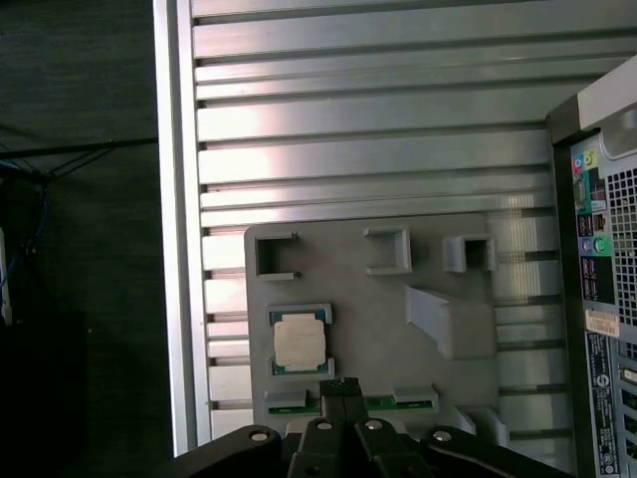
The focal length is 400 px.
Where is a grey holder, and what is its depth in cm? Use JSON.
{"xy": [461, 326], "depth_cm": 21.0}
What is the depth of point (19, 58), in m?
1.270
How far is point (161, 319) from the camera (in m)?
1.203
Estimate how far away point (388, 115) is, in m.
0.361
